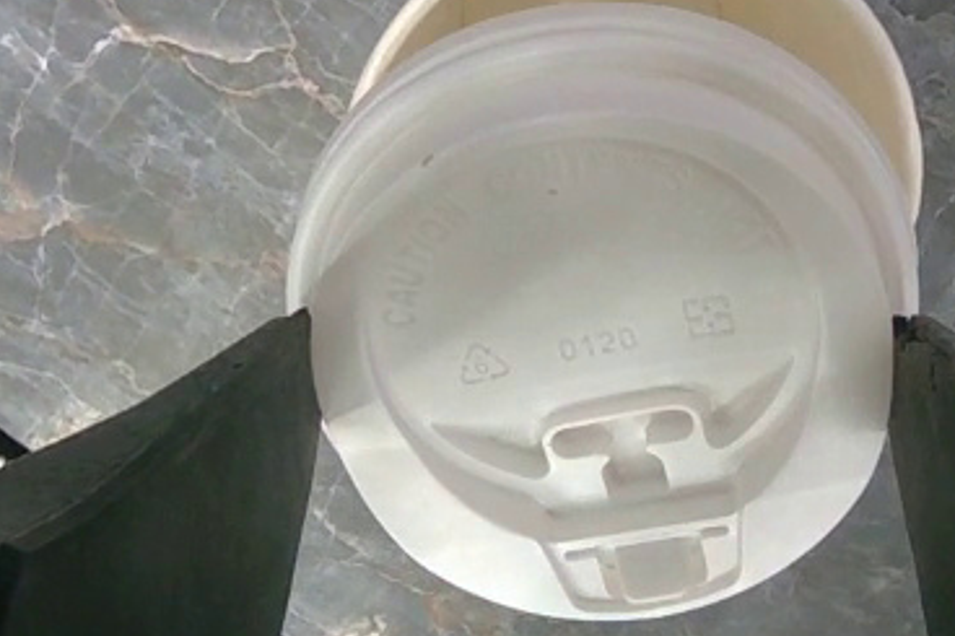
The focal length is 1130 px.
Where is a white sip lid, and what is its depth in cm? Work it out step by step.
Position in the image: (598, 367)
Endpoints: (312, 312), (904, 312)
Apparent size = 904 - 312 = 592 px
Physical size ≈ 7.6 cm
Depth = focal length · physical size / apparent size = 1130 · 7.6 / 592 = 14.5 cm
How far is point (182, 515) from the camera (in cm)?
9.9
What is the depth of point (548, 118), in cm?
13.2
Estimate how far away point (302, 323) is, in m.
0.14
